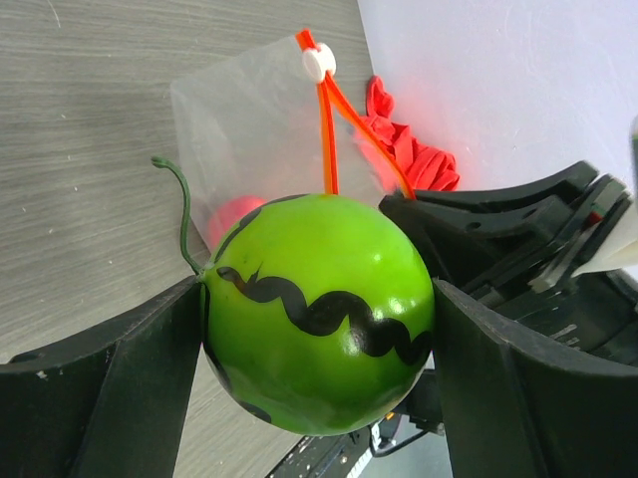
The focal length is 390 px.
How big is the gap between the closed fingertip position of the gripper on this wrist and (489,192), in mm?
135

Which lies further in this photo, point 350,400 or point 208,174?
point 208,174

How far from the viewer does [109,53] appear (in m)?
0.370

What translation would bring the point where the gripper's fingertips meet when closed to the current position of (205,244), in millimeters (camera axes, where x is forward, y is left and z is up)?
(285, 124, 13)

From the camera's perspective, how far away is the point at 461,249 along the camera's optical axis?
225 millimetres

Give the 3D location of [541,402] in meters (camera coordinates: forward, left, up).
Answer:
(0.069, -0.040, -0.029)

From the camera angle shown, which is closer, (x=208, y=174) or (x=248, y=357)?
(x=248, y=357)

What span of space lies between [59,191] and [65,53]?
0.410 feet

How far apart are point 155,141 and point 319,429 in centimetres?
36.5

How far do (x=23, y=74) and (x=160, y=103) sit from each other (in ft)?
0.391

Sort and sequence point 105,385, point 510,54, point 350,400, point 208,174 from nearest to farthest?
1. point 105,385
2. point 350,400
3. point 208,174
4. point 510,54

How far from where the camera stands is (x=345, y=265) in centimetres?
11.2

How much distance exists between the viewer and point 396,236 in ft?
0.413

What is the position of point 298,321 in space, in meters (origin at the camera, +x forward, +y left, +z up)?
(0.107, 0.006, -0.022)

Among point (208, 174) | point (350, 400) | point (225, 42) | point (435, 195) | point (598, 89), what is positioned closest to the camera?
point (350, 400)

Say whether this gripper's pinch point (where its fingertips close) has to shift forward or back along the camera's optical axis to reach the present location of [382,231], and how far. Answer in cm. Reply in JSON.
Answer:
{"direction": "back", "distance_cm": 2.6}

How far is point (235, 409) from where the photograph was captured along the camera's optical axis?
17.49 inches

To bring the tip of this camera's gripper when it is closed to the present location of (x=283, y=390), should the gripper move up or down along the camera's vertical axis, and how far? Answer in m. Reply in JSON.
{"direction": "down", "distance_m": 0.025}

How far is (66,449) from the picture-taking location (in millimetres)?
68

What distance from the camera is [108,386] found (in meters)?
0.079

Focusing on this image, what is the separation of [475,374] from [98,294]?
1.118 ft

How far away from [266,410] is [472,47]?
30.50 inches

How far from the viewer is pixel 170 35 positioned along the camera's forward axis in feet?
1.390

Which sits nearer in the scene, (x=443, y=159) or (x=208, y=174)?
(x=208, y=174)

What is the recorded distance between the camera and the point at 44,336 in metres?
0.310

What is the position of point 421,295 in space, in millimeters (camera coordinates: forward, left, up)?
(121, -32, -17)

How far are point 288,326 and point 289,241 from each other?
0.081ft
